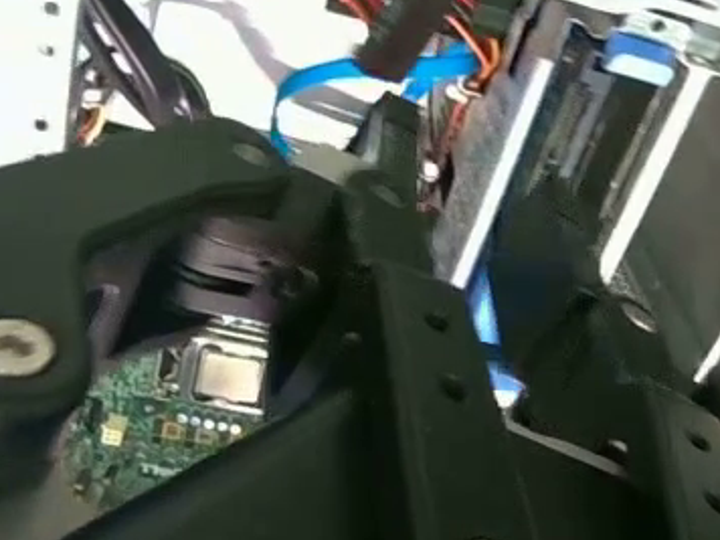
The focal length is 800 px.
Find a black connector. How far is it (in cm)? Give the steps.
Pixel: (419, 7)
Edge pixels: (381, 14), (426, 46)
Span in the image = √((426 − 381)² + (46 − 14)²) = 55 px
True span ≈ 1.3 cm
Depth = focal length × true span / span in the image = 800 × 1.3 / 55 = 18.9 cm
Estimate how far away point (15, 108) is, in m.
0.199
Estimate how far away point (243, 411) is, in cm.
43.8
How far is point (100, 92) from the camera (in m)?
0.318
